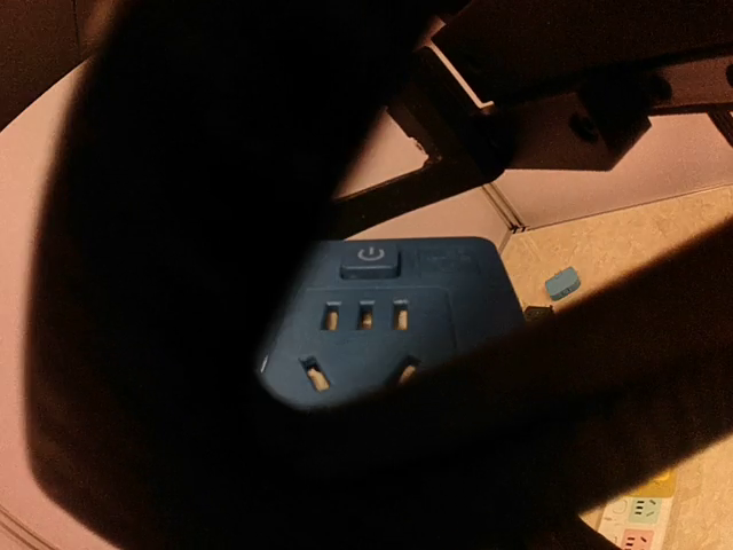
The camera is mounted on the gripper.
The camera sees point (471,214) at a depth of 38 inches.
Between point (617,511) and point (514,193), the one lying at greater depth is point (514,193).
Between point (549,26) and point (40,134), the one more in the foreground is point (549,26).
The estimated depth of point (637,517) from the camera is 12 inches.
The actual distance between point (471,214) and point (40,134) is close to 37 inches.
A string stretched from point (637,517) to point (514,193) would measure 32 inches.
